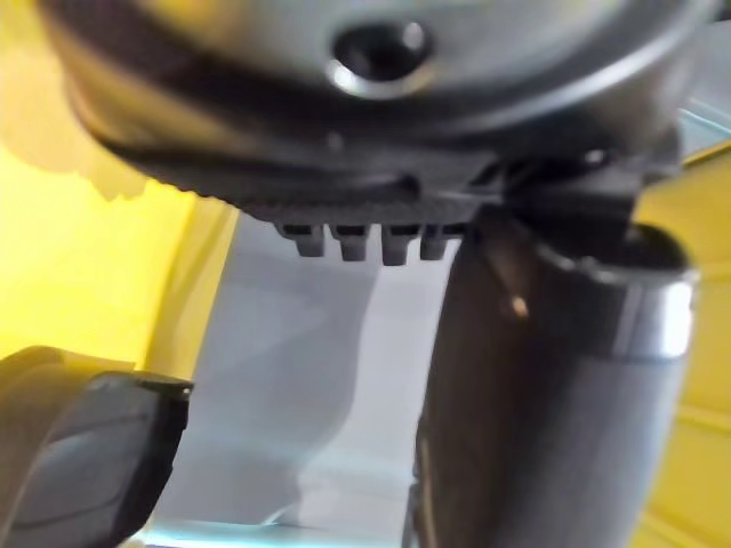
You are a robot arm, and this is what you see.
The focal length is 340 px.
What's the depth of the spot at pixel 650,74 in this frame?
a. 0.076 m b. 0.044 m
b
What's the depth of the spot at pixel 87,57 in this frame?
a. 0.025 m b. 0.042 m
b
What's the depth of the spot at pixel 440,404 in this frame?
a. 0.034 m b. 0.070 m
b
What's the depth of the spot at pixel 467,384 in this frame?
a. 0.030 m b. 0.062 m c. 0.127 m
b
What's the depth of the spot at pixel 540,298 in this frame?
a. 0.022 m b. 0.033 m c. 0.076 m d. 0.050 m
d
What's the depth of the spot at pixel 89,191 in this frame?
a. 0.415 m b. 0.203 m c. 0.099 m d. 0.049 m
b
